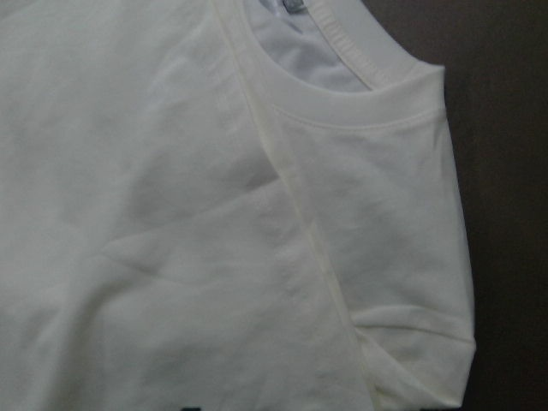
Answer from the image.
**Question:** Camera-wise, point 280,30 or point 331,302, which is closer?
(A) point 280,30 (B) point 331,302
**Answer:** (B) point 331,302

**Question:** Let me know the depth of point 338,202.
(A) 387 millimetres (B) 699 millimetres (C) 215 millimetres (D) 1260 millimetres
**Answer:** (C) 215 millimetres

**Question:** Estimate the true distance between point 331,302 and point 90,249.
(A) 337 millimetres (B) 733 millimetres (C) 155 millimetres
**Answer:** (C) 155 millimetres

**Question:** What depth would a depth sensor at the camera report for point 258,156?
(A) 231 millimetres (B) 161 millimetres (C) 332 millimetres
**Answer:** (A) 231 millimetres

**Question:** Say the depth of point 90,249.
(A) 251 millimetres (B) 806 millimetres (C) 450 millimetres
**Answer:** (A) 251 millimetres

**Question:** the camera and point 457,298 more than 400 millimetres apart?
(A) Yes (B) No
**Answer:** (B) No

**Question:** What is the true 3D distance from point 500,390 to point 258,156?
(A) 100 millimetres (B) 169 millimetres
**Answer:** (B) 169 millimetres

